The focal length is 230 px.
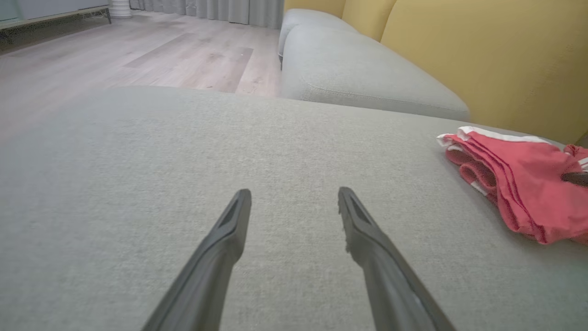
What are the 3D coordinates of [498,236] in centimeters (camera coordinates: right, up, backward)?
(20.0, -6.0, -21.0)

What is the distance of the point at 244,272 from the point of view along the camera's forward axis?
15.8 centimetres

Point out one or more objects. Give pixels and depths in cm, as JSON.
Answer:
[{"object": "yellow backrest", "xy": [483, 60], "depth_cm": 69.5}, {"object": "garment", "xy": [519, 183], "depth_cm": 21.6}]

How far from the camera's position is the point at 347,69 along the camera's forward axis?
0.671 meters

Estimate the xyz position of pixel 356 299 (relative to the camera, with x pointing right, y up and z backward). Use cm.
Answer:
(4.4, -8.7, -15.5)

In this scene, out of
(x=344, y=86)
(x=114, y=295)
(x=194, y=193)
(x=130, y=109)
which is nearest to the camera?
(x=114, y=295)

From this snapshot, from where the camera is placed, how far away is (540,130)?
602mm

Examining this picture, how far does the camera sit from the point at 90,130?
0.853ft

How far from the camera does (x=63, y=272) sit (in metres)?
0.141

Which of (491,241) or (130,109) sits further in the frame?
(130,109)

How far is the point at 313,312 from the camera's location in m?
0.146

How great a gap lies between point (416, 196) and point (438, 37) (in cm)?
103.0

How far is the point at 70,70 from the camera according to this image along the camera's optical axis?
1252 millimetres

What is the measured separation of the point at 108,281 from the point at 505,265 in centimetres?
31.3

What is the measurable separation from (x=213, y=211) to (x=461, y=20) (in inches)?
43.51

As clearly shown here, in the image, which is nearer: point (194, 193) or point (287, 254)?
point (287, 254)

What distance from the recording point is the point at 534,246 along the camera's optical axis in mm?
208

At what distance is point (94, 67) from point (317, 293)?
1.858m
